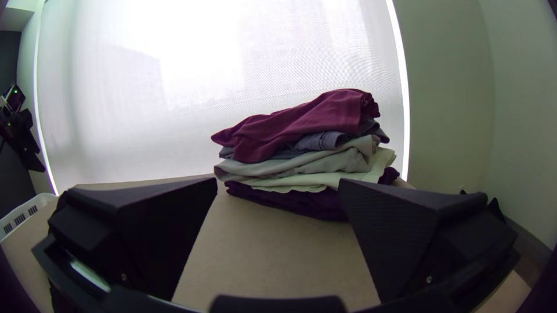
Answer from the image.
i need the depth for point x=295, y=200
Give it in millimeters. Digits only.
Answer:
305
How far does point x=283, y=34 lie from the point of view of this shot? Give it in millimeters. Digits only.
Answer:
568
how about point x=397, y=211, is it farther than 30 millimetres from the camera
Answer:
yes
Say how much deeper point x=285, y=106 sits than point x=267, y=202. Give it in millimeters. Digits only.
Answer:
265
